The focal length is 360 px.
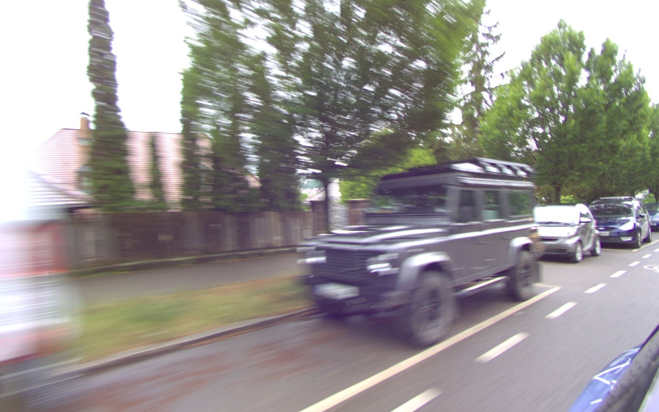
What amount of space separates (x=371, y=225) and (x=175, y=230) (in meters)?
5.09

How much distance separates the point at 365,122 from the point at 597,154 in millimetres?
15686

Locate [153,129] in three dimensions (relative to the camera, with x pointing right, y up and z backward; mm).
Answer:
(-4285, 1792, -8520)

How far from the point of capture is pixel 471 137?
70.0 ft

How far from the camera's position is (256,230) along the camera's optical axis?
9806 millimetres

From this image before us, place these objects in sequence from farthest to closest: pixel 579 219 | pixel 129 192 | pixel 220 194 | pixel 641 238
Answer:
pixel 641 238 → pixel 579 219 → pixel 220 194 → pixel 129 192

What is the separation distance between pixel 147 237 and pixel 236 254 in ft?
7.10

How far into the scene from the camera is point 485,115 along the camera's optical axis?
17470mm

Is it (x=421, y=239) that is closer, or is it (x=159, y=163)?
(x=421, y=239)

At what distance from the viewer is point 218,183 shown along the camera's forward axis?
9164mm

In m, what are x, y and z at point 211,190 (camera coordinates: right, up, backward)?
(-3.08, 0.39, -9.19)

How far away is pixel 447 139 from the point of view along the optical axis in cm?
2064

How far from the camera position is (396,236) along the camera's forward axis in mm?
4243

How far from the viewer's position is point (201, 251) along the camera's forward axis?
8.71m

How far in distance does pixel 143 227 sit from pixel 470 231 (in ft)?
22.1

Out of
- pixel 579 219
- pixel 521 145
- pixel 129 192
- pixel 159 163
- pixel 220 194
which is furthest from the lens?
pixel 521 145

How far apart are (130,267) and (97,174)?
6.79 feet

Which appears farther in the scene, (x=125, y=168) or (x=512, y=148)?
(x=512, y=148)

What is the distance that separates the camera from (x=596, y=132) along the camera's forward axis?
44.5 ft

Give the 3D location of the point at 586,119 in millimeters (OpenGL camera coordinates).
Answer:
(9612, 3133, -13606)

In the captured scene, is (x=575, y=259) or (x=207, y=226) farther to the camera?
(x=575, y=259)

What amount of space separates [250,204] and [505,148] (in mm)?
12749

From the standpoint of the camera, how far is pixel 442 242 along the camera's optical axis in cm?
432
